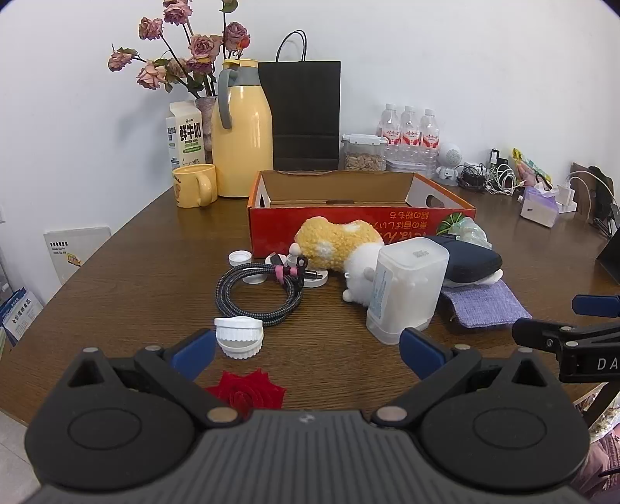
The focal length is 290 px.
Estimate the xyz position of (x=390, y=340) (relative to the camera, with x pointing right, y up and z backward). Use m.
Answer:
(0.074, -0.074, -0.246)

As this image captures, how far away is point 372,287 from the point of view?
25.0 centimetres

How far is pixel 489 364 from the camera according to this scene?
0.257 ft

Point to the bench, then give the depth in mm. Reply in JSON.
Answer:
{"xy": [136, 271], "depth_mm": 351}

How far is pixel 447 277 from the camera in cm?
27.1

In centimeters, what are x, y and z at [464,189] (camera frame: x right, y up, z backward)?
(47.8, 21.2, -77.6)

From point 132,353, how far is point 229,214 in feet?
1.16

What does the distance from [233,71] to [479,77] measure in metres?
0.78

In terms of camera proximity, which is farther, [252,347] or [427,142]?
[427,142]

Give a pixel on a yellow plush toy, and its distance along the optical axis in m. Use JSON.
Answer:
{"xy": [337, 242], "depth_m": 0.319}

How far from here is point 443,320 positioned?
27.4cm

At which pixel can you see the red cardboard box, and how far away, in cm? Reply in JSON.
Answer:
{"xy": [278, 223], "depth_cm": 35.6}

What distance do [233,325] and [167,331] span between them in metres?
0.09

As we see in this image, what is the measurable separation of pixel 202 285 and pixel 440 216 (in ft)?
1.07

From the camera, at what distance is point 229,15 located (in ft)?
1.96

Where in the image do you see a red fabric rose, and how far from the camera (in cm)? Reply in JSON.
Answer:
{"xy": [246, 393], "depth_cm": 18.0}

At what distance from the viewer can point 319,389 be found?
0.21 metres

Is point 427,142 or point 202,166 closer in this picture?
point 202,166

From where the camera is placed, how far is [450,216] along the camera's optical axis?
1.234ft

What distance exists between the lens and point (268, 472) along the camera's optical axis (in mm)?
42

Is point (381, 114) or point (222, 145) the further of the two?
point (381, 114)

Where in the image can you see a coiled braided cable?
(259, 292)

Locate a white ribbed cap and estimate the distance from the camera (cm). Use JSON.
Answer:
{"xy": [239, 336], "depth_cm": 22.5}
